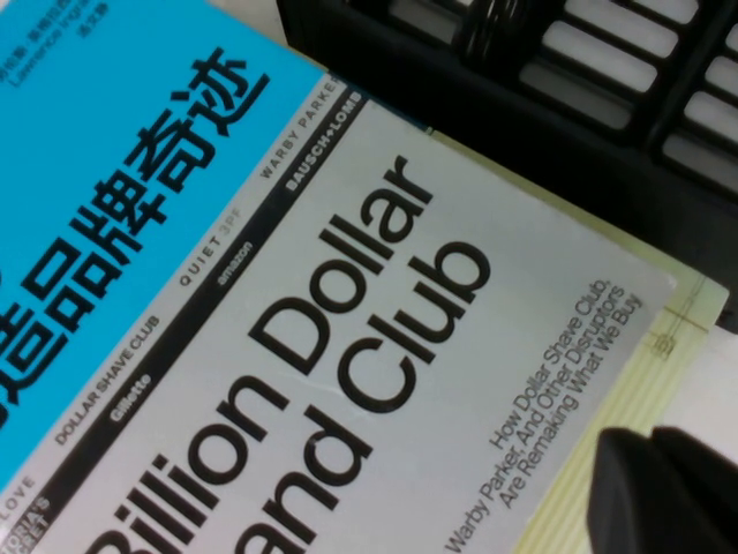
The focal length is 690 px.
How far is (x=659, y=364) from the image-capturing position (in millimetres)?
216

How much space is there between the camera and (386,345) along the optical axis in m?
0.20

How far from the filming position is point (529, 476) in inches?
7.38

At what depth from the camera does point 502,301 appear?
0.656ft

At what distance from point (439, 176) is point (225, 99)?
7.3 centimetres

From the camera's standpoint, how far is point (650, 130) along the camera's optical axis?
1.118 feet

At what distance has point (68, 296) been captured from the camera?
209 millimetres

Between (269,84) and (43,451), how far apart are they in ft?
0.42

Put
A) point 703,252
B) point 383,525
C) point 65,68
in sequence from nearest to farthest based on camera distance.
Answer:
1. point 383,525
2. point 65,68
3. point 703,252

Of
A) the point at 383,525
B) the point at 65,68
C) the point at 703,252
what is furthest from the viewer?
the point at 703,252

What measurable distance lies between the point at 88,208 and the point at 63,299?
30mm

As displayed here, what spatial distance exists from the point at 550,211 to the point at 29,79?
0.17m

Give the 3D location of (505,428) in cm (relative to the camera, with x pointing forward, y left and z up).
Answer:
(19.1, -3.9, -3.7)

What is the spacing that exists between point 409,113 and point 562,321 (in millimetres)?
145

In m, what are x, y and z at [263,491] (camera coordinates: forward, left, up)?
(0.192, 0.027, -0.054)

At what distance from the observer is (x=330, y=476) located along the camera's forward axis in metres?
0.19

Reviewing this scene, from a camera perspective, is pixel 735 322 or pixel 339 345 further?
pixel 735 322

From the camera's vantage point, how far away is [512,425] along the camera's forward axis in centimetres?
19.1

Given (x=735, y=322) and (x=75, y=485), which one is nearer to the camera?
(x=75, y=485)

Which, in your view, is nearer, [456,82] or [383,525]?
[383,525]

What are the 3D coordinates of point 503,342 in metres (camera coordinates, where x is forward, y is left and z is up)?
(0.197, -0.040, -0.013)

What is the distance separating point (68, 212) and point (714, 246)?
0.23 m

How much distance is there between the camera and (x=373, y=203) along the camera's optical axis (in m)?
0.21
